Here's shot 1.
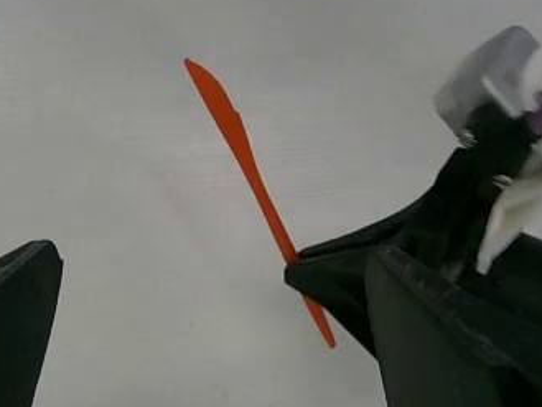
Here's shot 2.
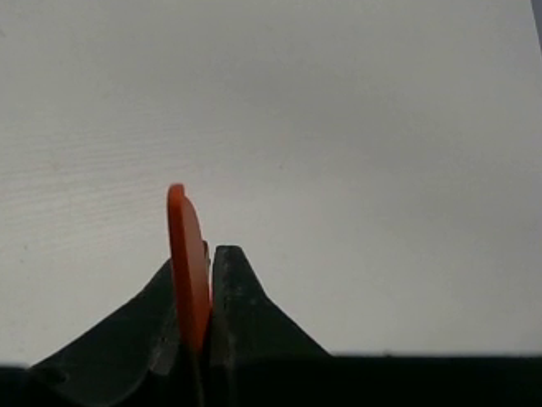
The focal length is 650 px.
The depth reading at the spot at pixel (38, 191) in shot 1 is 383 millimeters.
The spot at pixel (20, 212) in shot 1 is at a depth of 378 millimeters.
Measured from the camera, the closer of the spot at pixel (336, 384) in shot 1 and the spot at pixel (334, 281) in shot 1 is the spot at pixel (334, 281) in shot 1.
